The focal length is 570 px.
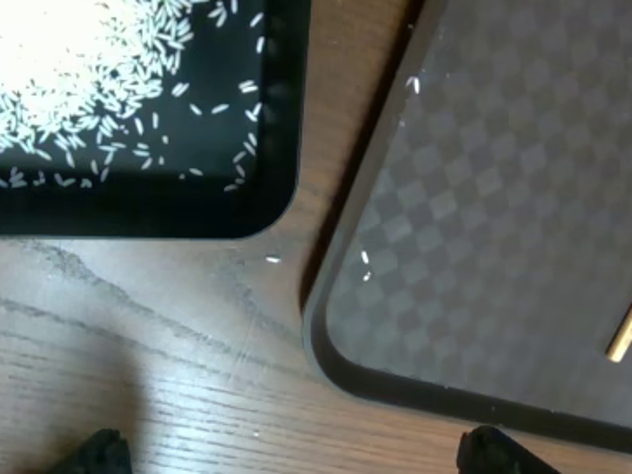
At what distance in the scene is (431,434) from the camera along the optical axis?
320mm

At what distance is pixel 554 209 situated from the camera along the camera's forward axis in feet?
0.95

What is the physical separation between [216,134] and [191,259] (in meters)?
0.06

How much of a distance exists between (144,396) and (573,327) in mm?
233

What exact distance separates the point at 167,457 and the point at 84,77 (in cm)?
18.9

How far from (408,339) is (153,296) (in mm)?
131

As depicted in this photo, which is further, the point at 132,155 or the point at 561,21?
the point at 561,21

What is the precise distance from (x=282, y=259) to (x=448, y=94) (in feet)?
0.35

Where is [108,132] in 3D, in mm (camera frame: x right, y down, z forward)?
(-85, -42, 228)

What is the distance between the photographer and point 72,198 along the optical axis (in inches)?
9.03

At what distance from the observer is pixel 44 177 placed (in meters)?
0.23

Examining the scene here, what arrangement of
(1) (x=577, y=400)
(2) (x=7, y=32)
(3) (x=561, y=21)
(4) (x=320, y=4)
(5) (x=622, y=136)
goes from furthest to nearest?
(1) (x=577, y=400)
(5) (x=622, y=136)
(3) (x=561, y=21)
(4) (x=320, y=4)
(2) (x=7, y=32)

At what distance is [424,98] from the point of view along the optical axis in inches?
10.09

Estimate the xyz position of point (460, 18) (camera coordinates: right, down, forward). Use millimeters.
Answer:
(62, -94, 250)

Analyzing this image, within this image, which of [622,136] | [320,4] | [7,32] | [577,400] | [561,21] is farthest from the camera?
[577,400]

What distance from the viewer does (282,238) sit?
26.3cm

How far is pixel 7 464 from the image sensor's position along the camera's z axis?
26.4 centimetres

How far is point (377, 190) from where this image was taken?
264 millimetres

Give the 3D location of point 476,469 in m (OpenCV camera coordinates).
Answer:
(0.025, 0.037, 0.089)

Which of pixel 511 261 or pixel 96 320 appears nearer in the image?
pixel 96 320

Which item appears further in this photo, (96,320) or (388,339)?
(388,339)

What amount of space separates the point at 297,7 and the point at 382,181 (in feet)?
0.28

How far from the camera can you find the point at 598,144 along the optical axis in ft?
0.93
